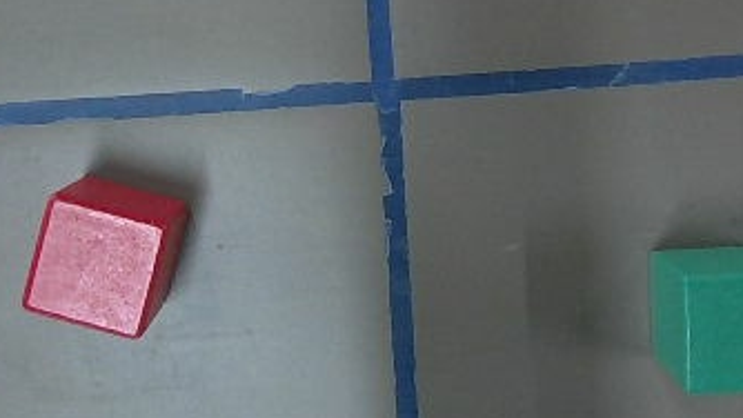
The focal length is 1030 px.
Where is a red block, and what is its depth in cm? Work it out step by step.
Pixel: (107, 245)
Endpoints: (86, 326), (124, 187)
Apparent size = √((124 − 86)² + (326 − 187)²) = 144 px
Physical size ≈ 6.1 cm
Distance from the camera = focal length × physical size / apparent size = 1030 × 6.1 / 144 = 43.6 cm
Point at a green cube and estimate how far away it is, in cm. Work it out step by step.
Pixel: (726, 305)
Endpoints: (724, 247), (730, 391)
Apparent size = √((730 − 724)² + (391 − 247)²) = 144 px
Physical size ≈ 6.1 cm
Distance from the camera = focal length × physical size / apparent size = 1030 × 6.1 / 144 = 43.6 cm
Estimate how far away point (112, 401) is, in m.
0.467
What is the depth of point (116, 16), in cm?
44.9
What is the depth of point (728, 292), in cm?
41.5
